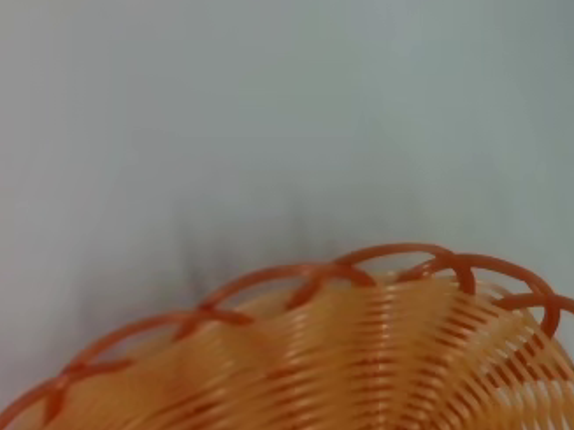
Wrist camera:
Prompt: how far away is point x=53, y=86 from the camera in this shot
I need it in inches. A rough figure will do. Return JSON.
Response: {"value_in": 10}

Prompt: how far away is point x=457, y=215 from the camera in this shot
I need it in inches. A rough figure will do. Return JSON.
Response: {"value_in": 11}

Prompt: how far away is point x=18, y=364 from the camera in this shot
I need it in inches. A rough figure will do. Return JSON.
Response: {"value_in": 10}

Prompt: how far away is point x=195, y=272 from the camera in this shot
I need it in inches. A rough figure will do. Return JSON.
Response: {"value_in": 11}

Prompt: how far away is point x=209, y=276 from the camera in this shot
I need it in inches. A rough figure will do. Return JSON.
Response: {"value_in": 11}

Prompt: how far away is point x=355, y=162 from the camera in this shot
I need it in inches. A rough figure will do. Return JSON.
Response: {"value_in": 11}

